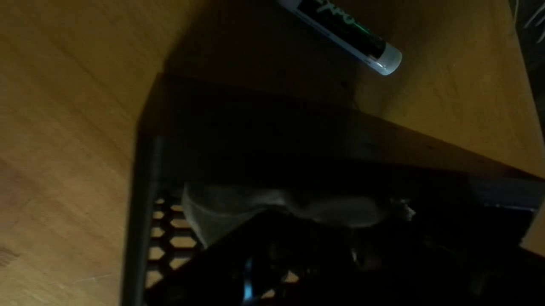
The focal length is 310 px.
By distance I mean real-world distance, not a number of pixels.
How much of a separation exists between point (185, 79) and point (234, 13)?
48 mm

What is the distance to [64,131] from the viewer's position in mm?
178

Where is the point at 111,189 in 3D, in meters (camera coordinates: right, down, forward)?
(-0.102, 0.022, 0.197)

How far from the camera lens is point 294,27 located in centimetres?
19.8

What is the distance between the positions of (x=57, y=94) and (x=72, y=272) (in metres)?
0.118

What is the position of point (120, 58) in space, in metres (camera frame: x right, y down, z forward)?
(-0.086, -0.054, 0.174)

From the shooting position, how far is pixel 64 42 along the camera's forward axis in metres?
0.165

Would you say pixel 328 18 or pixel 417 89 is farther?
pixel 417 89

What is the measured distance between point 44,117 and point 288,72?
0.474 ft

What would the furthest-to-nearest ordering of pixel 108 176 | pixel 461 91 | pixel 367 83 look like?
pixel 461 91 > pixel 367 83 > pixel 108 176

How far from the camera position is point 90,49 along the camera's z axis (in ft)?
0.554

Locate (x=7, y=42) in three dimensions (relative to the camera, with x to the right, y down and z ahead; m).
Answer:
(-0.134, -0.057, 0.158)

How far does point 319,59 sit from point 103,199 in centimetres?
16.7

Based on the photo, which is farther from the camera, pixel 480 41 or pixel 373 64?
pixel 480 41

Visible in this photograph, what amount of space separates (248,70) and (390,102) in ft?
0.371

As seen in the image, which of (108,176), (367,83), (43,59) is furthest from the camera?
(367,83)

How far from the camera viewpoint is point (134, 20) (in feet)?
0.560

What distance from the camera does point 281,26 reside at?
0.640ft

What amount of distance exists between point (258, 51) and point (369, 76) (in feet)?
0.276

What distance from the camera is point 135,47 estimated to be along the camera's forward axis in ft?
0.574

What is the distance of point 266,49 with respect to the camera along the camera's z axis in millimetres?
197

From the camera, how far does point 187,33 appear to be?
0.181m

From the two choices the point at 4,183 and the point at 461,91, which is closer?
the point at 4,183
